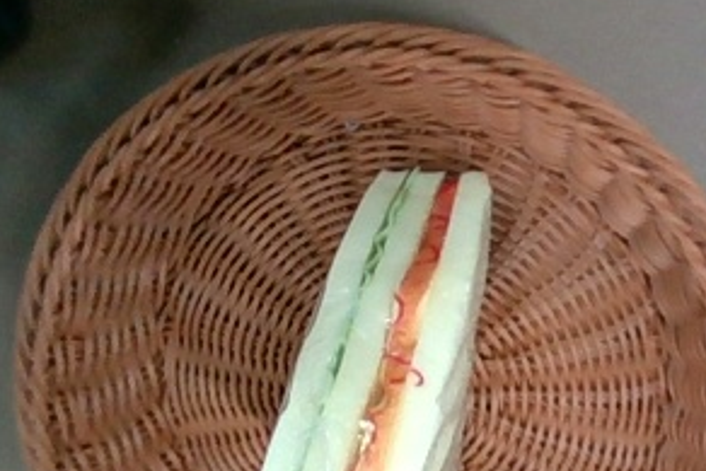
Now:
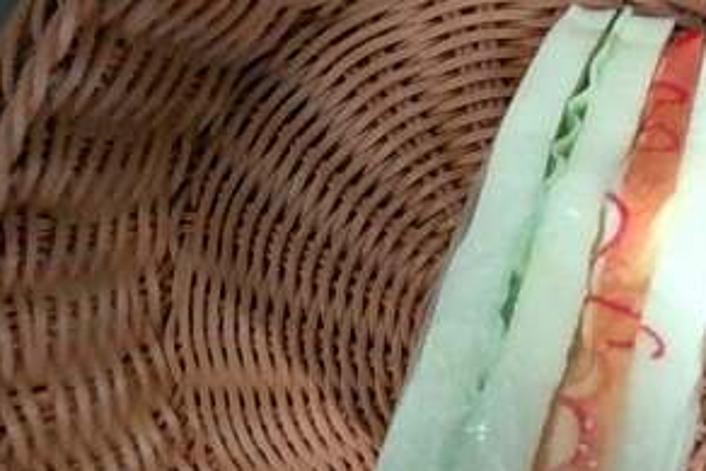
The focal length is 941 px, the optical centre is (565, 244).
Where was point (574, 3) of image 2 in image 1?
[384, 168]
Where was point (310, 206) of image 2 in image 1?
[244, 309]
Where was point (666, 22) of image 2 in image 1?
[439, 175]
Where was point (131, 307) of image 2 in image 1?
[139, 387]
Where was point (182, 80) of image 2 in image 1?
[153, 241]
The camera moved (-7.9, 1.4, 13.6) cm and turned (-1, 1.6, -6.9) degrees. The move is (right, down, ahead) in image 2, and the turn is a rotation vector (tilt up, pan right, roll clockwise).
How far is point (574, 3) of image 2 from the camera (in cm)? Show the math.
In image 1: (384, 168)
Lens distortion: small
Corrected for the turn = (384, 168) rotated by (1, -1.6, 6.9) degrees = (368, 128)
Shift in x = 368 - 574 = -206 px
Pixels from centre = 368 - 565 = -197 px
Depth = (focal length × move right - pixels from centre × move ahead) / shift = (941 × (-7.9) - (-197) × 13.6) / (-206) = (-7433.9 - (-2679.2)) / (-206) = -4754.7 / (-206) = 23.1 cm
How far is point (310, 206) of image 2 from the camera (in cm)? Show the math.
In image 1: (244, 309)
Lens distortion: small
Corrected for the turn = (244, 309) rotated by (1, -1.6, 6.9) degrees = (210, 252)
Shift in x = 210 - 310 = -100 px
Pixels from centre = 210 - 565 = -355 px
Depth = (focal length × move right - pixels from centre × move ahead) / shift = (941 × (-7.9) - (-355) × 13.6) / (-100) = (-7433.9 - (-4828)) / (-100) = -2605.9 / (-100) = 26.1 cm
